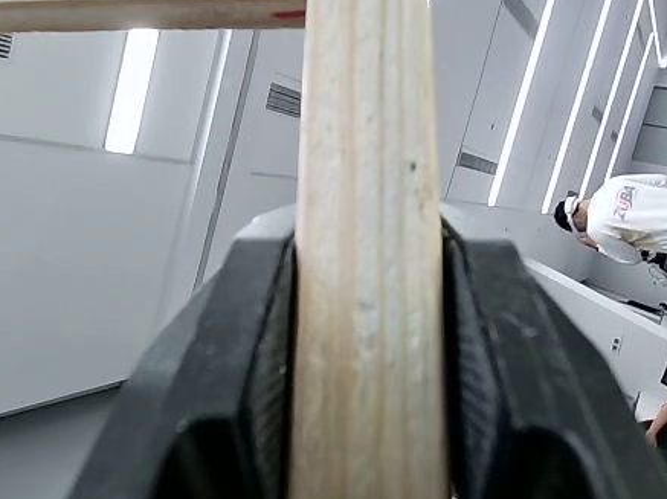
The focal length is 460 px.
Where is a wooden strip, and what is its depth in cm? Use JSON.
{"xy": [368, 476], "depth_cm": 6.5}
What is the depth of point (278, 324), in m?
0.065
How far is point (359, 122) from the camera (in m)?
0.079
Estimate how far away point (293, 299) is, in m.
0.072
